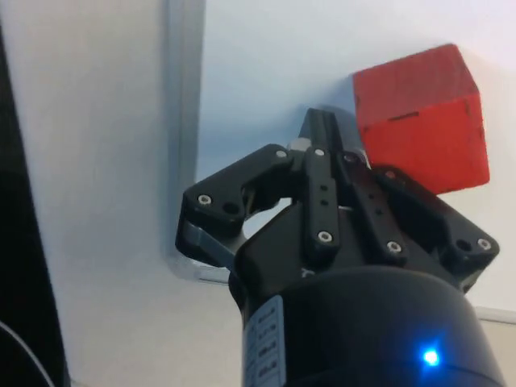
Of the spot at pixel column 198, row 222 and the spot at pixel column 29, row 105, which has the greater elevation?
spot at pixel column 198, row 222
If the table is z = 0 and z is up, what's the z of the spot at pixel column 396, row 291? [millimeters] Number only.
162
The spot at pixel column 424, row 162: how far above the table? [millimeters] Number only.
62
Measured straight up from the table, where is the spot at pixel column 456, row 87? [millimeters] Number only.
50
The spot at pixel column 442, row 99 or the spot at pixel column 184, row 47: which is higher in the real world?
spot at pixel column 442, row 99
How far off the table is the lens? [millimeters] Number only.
238
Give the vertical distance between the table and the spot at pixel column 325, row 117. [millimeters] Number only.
23
